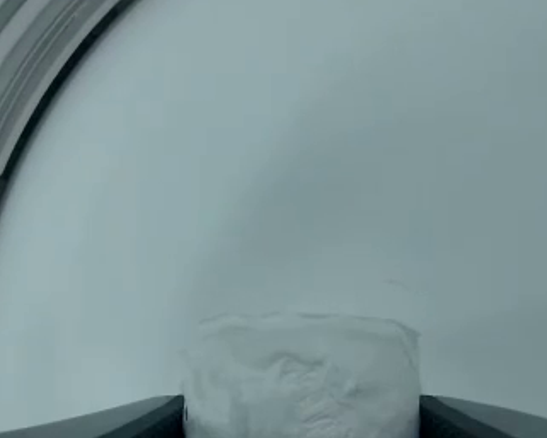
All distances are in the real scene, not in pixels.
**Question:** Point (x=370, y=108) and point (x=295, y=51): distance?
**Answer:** ~115 mm.

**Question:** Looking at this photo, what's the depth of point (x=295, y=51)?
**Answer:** ~245 mm.

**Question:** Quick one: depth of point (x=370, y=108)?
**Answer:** ~184 mm.

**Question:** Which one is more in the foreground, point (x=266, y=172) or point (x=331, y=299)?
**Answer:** Point (x=331, y=299).

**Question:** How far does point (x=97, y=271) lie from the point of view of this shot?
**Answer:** ~272 mm.

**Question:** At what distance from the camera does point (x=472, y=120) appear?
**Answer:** ~147 mm.

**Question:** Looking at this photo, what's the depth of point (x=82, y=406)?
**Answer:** ~225 mm.

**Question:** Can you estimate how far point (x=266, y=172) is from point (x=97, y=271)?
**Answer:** ~231 mm.

